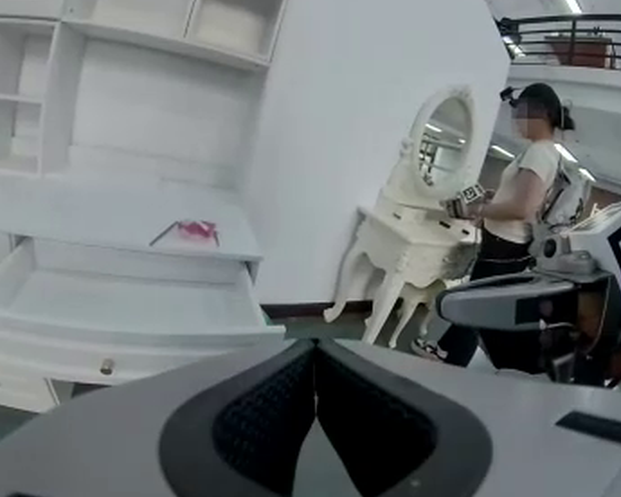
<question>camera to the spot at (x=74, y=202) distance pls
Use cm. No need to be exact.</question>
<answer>61</answer>
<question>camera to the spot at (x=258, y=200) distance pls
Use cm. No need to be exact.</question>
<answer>124</answer>
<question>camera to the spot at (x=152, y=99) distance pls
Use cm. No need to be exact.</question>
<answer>87</answer>
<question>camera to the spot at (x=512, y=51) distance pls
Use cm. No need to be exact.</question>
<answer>300</answer>
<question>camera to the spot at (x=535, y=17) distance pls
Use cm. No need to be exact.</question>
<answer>239</answer>
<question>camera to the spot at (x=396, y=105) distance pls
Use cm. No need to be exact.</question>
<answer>129</answer>
